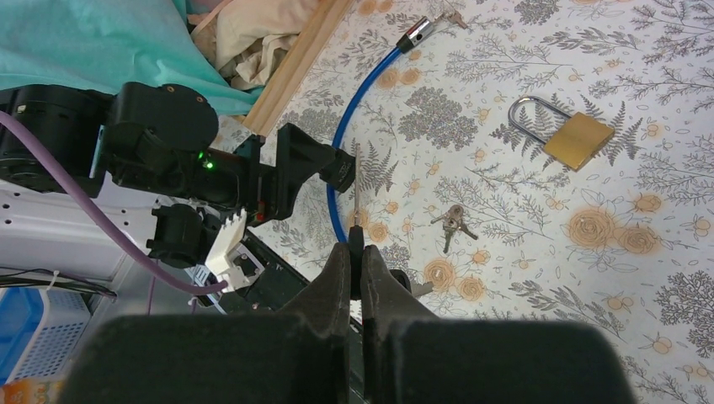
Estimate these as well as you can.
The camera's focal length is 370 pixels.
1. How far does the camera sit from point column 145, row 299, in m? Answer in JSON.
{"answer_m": 0.738}
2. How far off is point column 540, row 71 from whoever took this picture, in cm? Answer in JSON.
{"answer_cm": 46.0}
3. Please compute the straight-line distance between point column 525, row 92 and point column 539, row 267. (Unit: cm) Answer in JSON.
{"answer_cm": 22.3}
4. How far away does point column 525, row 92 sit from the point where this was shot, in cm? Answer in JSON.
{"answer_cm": 46.1}
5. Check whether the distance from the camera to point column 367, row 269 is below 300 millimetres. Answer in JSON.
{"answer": true}
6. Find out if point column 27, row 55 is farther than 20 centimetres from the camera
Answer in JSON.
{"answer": true}
